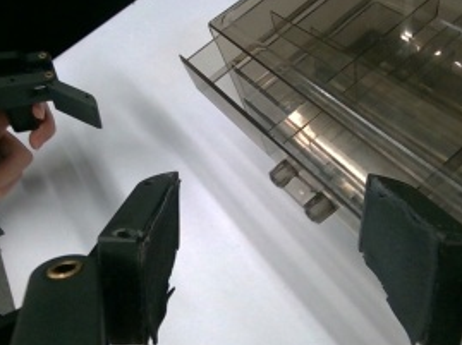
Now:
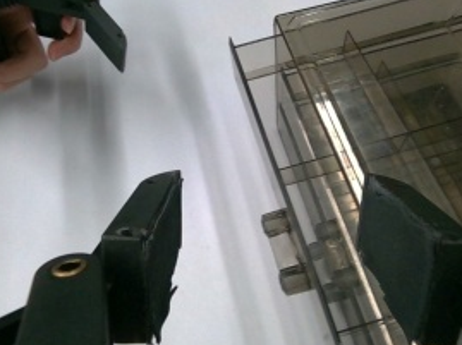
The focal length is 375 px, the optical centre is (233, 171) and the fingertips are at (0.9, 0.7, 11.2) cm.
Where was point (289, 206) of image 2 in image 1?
[289, 155]
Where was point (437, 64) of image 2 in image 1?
[358, 11]
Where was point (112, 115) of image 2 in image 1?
[105, 178]
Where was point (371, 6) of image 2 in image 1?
out of view
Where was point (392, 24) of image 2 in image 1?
out of view
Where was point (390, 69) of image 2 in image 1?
[323, 31]
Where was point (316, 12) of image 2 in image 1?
[239, 6]
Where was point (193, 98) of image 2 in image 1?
[169, 133]
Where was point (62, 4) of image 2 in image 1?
[29, 94]
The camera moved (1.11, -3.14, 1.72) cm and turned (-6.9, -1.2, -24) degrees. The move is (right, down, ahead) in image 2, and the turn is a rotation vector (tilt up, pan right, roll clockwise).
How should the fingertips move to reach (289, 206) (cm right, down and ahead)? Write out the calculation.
In image 1: (289, 155)
Lens distortion: small
Corrected for the turn = (289, 155) rotated by (6.9, 1.2, 24) degrees = (308, 137)
Shift in y = 137 - 206 = -69 px
Pixels from centre = 137 - 171 = -34 px
Depth = (focal length · move down - pixels from centre · move ahead) / shift = (375 · (-3.14) - (-34) · 1.72) / (-69) = (-1177.5 - (-58.48)) / (-69) = -1119.02 / (-69) = 16.2 cm
Right of the camera = (x - centre x) · depth / focal length = (289 - 233) · 16.2 / 375 = 2.4 cm
Down from the camera = (y - centre y) · depth / focal length = (206 - 171) · 16.2 / 375 = 1.5 cm
From the fingertips = (right, down, depth) - fingertips = (2.4, 1.5, 16.2) - (0.9, 0.7, 11.2) = (1.5, 0.8, 5.0) cm
Between the fingers? no
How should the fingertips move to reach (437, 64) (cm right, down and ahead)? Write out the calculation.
In image 1: (358, 11)
Lens distortion: small
Corrected for the turn = (358, 11) rotated by (6.9, 1.2, 24) degrees = (441, 26)
Shift in y = 26 - 64 = -38 px
Pixels from centre = 26 - 171 = -145 px
Depth = (focal length · move down - pixels from centre · move ahead) / shift = (375 · (-3.14) - (-145) · 1.72) / (-38) = (-1177.5 - (-249.4)) / (-38) = -928.1 / (-38) = 24.4 cm
Right of the camera ≈ 13.4 cm
Down from the camera ≈ -7.1 cm
From the fingertips = (right, down, depth) - fingertips = (13.4, -7.1, 24.4) - (0.9, 0.7, 11.2) = (12.5, -7.8, 13.2) cm
Between the fingers? no
